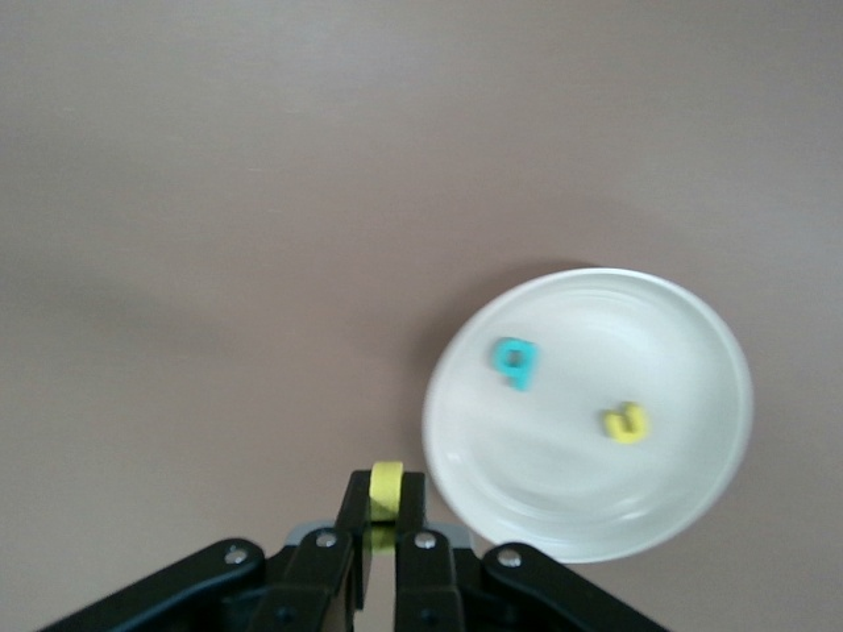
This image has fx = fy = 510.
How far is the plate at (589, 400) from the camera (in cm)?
31.2
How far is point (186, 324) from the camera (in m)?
0.329
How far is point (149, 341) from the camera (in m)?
0.333
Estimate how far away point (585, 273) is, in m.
0.288
